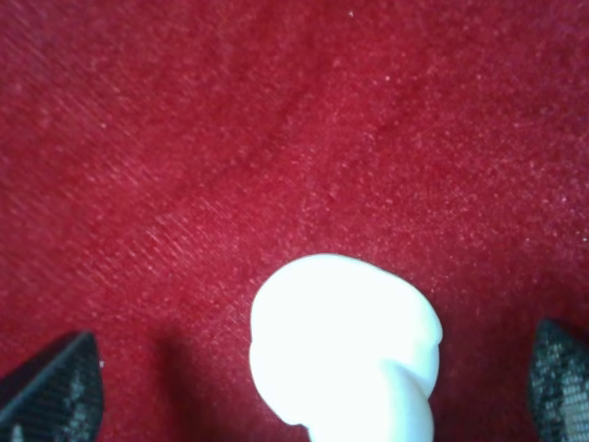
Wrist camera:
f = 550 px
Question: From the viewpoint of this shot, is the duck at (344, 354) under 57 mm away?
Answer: No.

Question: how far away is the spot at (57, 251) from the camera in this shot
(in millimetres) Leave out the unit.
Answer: 149

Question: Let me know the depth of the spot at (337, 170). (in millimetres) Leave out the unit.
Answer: 139

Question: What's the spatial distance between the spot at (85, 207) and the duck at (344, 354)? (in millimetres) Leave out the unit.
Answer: 77

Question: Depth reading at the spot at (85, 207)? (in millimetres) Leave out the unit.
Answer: 145

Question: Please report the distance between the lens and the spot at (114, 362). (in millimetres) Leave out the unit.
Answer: 157

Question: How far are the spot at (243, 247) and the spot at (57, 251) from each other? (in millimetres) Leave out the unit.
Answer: 50

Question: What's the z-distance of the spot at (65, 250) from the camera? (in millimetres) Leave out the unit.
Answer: 149

